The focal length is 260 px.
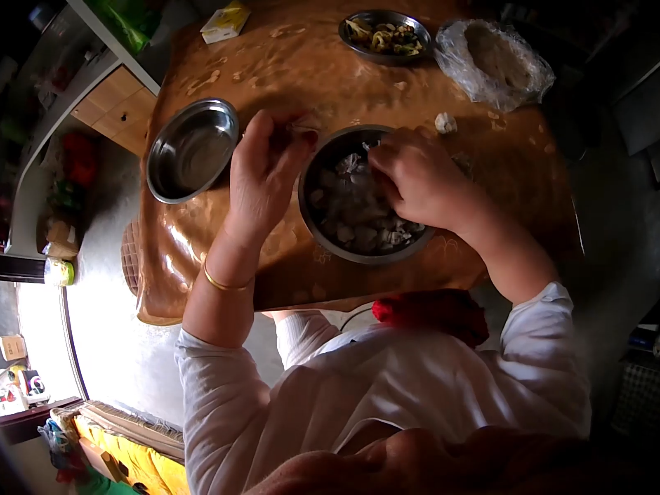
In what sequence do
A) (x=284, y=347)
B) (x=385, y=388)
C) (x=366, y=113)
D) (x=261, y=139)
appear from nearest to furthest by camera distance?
1. (x=261, y=139)
2. (x=385, y=388)
3. (x=366, y=113)
4. (x=284, y=347)

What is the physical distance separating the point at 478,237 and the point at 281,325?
1.626ft

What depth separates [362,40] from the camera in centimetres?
33.2

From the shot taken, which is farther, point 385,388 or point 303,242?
point 303,242

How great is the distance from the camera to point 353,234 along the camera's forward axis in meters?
0.296

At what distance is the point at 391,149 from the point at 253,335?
3.489 feet

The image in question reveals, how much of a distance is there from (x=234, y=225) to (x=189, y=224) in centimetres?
19.7

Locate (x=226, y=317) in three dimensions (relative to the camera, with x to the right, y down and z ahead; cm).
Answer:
(-12.0, 8.0, 26.9)

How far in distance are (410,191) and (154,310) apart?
0.432 meters

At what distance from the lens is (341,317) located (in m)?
1.053

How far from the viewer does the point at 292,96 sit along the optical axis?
360mm

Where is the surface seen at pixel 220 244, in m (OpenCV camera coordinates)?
(-0.108, -0.003, 0.235)

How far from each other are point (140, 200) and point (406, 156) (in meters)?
0.469

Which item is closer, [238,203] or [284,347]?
[238,203]

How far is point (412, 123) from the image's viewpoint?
1.102 feet

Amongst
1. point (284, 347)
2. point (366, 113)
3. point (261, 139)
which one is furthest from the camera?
point (284, 347)

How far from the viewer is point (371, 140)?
1.008 feet

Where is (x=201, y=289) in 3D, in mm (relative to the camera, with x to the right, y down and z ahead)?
(-145, 47, 258)

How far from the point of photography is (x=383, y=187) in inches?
10.95

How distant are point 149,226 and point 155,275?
0.293ft

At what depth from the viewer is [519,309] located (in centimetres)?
26.4

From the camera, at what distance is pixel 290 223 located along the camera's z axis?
34.0 cm

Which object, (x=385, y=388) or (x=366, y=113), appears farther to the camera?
(x=366, y=113)
